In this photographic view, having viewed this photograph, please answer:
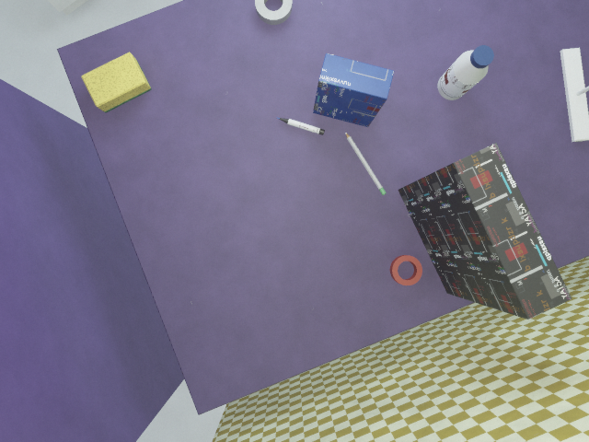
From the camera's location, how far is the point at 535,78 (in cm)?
86.0

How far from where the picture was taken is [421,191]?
72.0 centimetres

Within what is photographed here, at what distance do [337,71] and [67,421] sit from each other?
2.002 ft

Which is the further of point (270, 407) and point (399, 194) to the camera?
point (270, 407)

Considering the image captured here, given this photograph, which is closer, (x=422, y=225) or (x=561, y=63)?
(x=422, y=225)

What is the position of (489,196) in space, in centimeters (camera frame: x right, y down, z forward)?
(22.0, -2.8, 56.0)

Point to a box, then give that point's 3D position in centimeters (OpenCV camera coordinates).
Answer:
(352, 90), at (8.0, -18.1, 68.8)

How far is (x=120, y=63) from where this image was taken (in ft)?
2.669

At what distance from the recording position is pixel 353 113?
31.27 inches

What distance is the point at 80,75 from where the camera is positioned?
85.2 centimetres

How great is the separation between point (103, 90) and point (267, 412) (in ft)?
2.082

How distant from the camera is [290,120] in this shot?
2.766ft

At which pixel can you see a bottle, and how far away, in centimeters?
(465,73), 75.0 centimeters

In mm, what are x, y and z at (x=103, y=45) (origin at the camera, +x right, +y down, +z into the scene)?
(-329, -302, 855)

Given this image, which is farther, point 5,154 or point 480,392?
point 5,154

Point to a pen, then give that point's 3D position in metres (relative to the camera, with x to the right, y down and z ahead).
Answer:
(303, 125), at (0.015, -0.162, 0.842)

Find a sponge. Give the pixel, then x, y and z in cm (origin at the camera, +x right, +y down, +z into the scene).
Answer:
[116, 82], at (-29.2, -22.7, 81.2)

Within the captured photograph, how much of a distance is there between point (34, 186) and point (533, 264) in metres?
0.791

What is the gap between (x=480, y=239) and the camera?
1.919ft

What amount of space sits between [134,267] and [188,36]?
602 mm

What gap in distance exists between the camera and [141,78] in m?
0.813
